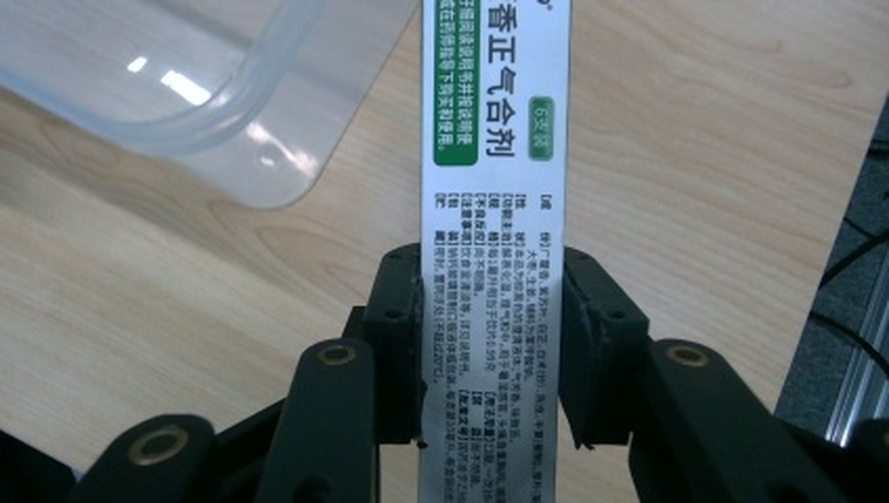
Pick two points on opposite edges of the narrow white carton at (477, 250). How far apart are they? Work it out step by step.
Actual size ~ 2.8 cm
Opposite edges: (422, 250), (562, 252)
Size in the image = sqrt((562 - 422)**2 + (252 - 250)**2) = 140 px
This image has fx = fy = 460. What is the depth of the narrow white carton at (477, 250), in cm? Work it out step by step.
Depth = focal length * actual size / size in the image = 460 * 2.8 / 140 = 9.2 cm
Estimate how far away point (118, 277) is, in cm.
22.1
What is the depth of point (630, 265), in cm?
23.2
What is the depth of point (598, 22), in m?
0.253
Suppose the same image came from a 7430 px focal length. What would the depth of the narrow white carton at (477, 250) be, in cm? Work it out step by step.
Depth = focal length * actual size / size in the image = 7430 * 2.8 / 140 = 148.6 cm
